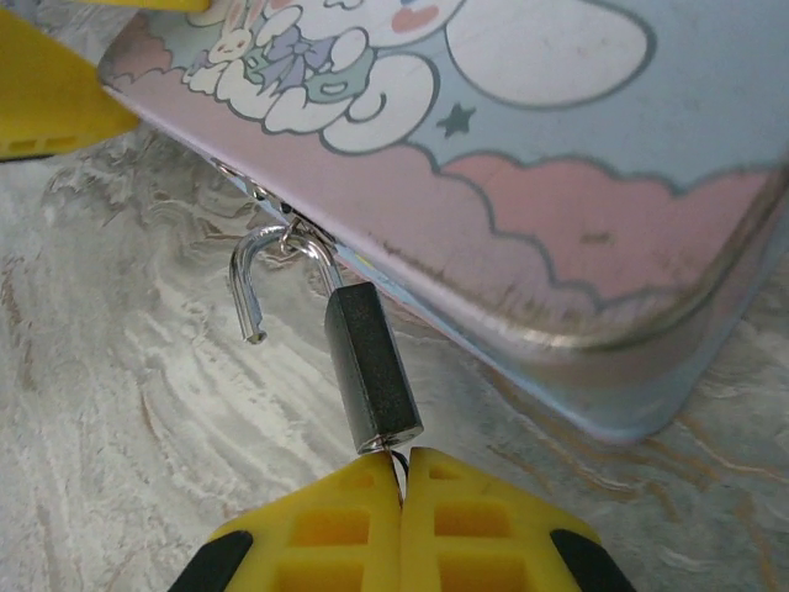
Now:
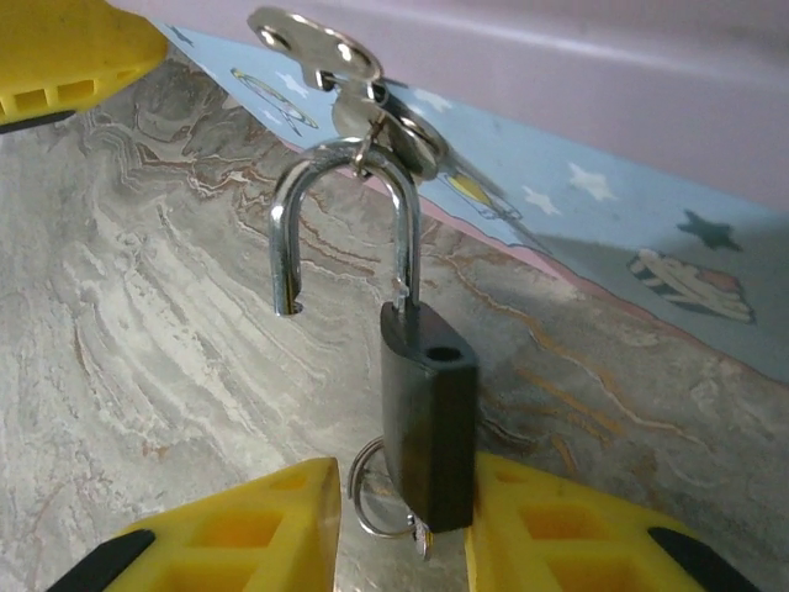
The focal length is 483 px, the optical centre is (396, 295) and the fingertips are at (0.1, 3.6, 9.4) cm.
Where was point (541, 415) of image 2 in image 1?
[635, 463]
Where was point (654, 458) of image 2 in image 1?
[750, 500]
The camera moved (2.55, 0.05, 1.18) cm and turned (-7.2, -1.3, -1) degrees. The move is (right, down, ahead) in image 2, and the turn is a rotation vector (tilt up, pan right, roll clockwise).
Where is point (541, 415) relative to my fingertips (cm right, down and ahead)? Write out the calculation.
In image 1: (635, 463)
Lens distortion: small
Without the rotation = (635, 463) rotated by (7.2, 1.3, 1) degrees = (638, 403)
Parallax in x = 638 - 541 = 97 px
Pixels from centre = 638 - 396 = 242 px
Depth = (focal length × move right - pixels from centre × move ahead) / parallax = (483 × 2.55 - 242 × 1.18) / 97 = (1231.65 - 285.56) / 97 = 946.09 / 97 = 9.8 cm
Right of the camera = (x - centre x) × depth / focal length = (541 - 396) × 9.8 / 483 = 2.9 cm
Down from the camera = (y - centre y) × depth / focal length = (415 - 295) × 9.8 / 483 = 2.4 cm
From the fingertips = (right, down, depth) - fingertips = (2.9, 2.4, 9.8) - (0.1, 3.6, 9.4) = (2.8, -1.2, 0.4) cm
Between the fingers? maybe
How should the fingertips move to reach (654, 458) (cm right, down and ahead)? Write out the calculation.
In image 1: (750, 500)
Lens distortion: small
Without the rotation = (750, 500) rotated by (7.2, 1.3, 1) degrees = (748, 440)
Parallax in x = 748 - 654 = 94 px
Pixels from centre = 748 - 396 = 352 px
Depth = (focal length × move right - pixels from centre × move ahead) / parallax = (483 × 2.55 - 352 × 1.18) / 94 = (1231.65 - 415.36) / 94 = 816.29 / 94 = 8.7 cm
Right of the camera = (x - centre x) × depth / focal length = (654 - 396) × 8.7 / 483 = 4.6 cm
Down from the camera = (y - centre y) × depth / focal length = (458 - 295) × 8.7 / 483 = 2.9 cm
From the fingertips = (right, down, depth) - fingertips = (4.6, 2.9, 8.7) - (0.1, 3.6, 9.4) = (4.5, -0.7, -0.7) cm
Between the fingers? maybe
